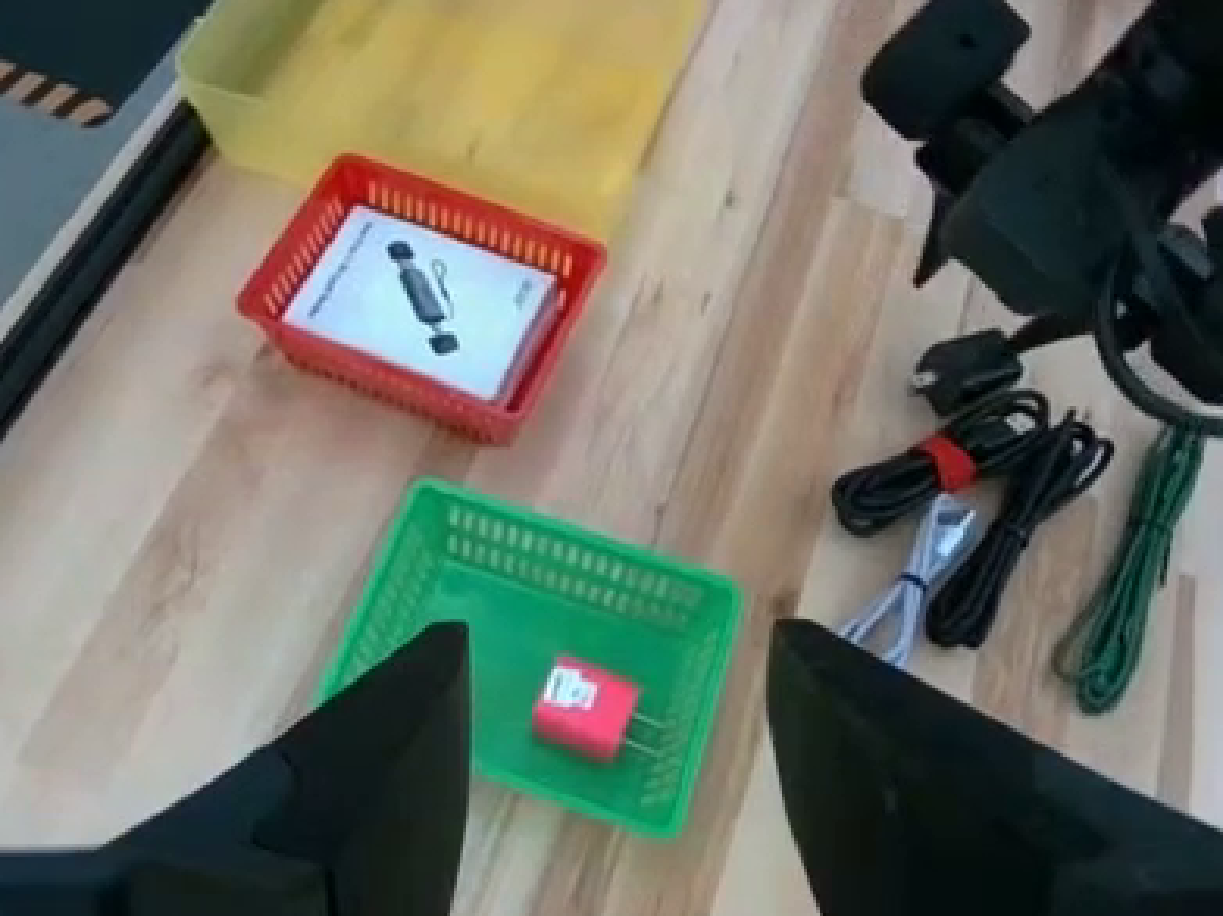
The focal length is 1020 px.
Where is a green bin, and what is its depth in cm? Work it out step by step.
Location: (555, 592)
Opposite edges: (494, 777), (584, 530)
Apparent size = √((584 − 494)² + (777 − 530)²) = 263 px
Actual size ≈ 11.7 cm
Distance from the camera = focal length × actual size / apparent size = 1020 × 11.7 / 263 = 45.4 cm
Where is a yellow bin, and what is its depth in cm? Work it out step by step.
Location: (458, 48)
Opposite edges: (204, 20), (663, 101)
Apparent size = √((663 − 204)² + (101 − 20)²) = 466 px
Actual size ≈ 27.4 cm
Distance from the camera = focal length × actual size / apparent size = 1020 × 27.4 / 466 = 60.0 cm
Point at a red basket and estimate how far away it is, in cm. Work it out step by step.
Location: (361, 182)
Opposite edges: (282, 238), (557, 350)
Apparent size = √((557 − 282)² + (350 − 238)²) = 297 px
Actual size ≈ 14.9 cm
Distance from the camera = focal length × actual size / apparent size = 1020 × 14.9 / 297 = 51.2 cm
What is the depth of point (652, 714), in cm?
46.1
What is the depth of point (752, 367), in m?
0.55
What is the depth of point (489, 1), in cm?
66.5
